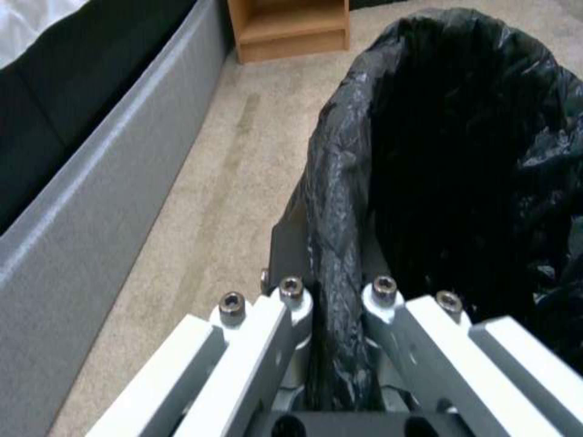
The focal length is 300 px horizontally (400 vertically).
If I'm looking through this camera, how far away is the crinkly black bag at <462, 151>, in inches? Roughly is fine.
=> Estimated at 7 in.
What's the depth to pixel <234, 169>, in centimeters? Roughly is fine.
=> I'd estimate 72 cm.
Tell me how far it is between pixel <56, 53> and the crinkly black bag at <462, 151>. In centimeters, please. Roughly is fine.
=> Somewhere around 59 cm.
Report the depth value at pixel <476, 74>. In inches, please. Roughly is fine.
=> I'd say 6 in.
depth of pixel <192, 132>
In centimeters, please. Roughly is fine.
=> Roughly 81 cm from the viewpoint.
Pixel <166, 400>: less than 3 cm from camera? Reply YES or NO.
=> NO
